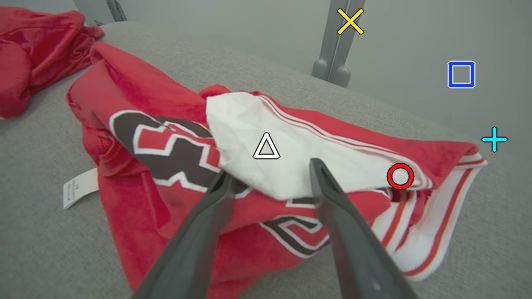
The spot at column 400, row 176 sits 12.5 cm from the camera.
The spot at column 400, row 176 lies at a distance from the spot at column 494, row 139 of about 53.1 cm.
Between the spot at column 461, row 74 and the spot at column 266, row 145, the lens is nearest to the spot at column 266, row 145.
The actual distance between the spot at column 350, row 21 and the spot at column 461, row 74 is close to 25.4 cm.
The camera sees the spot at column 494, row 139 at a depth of 43.7 cm.
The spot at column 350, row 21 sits 45.8 cm from the camera.
